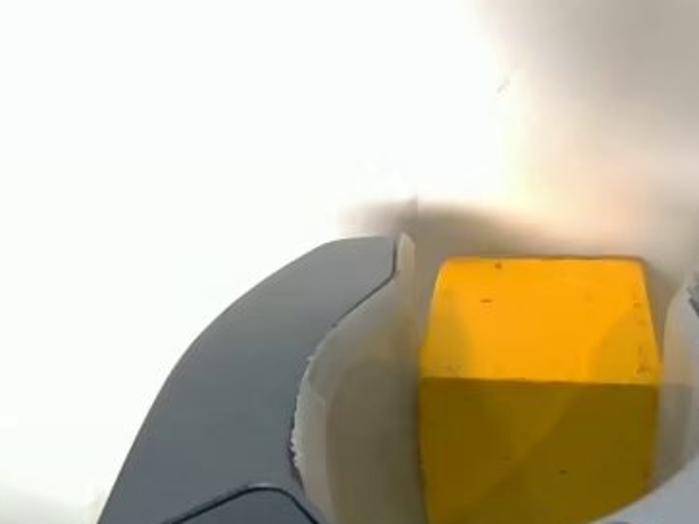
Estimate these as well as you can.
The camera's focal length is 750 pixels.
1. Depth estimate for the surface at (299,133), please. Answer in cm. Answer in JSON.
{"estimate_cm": 15.6}
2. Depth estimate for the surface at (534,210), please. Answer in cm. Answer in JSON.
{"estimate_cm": 15.1}
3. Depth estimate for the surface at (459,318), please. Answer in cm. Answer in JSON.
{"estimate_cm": 12.8}
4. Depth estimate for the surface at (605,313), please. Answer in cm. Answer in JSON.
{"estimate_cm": 12.4}
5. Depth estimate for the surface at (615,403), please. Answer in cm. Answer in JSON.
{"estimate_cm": 10.9}
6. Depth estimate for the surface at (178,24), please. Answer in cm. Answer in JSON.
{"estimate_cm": 15.2}
